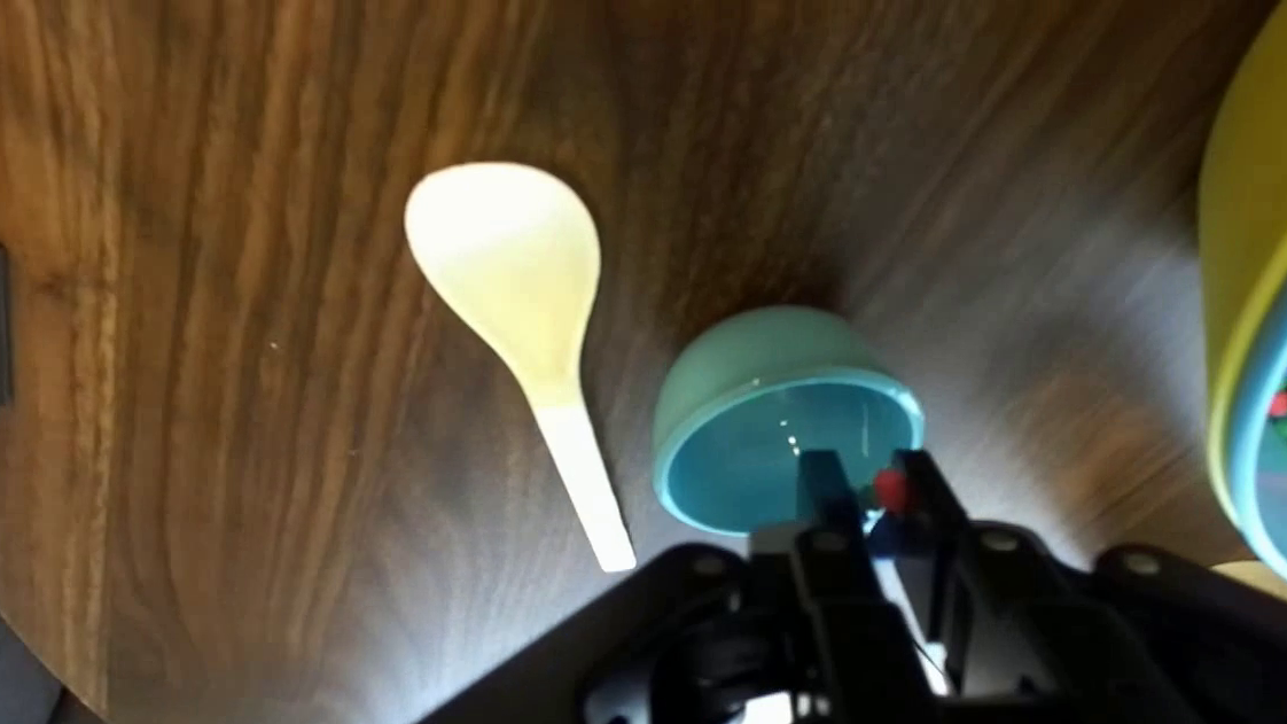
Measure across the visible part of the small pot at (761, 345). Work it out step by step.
Real size ≈ 5.2 cm
Edge pixels: (653, 472), (877, 362)
Apparent size = √((877 - 653)² + (472 - 362)²) = 250 px
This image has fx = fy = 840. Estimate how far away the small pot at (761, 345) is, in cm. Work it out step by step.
Distance = focal length × real size / apparent size = 840 × 5.2 / 250 = 17.5 cm
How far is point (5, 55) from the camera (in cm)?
14.6
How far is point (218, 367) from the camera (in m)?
0.198
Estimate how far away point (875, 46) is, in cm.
15.9
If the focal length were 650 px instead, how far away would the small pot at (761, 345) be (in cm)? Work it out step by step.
Distance = focal length × real size / apparent size = 650 × 5.2 / 250 = 13.5 cm
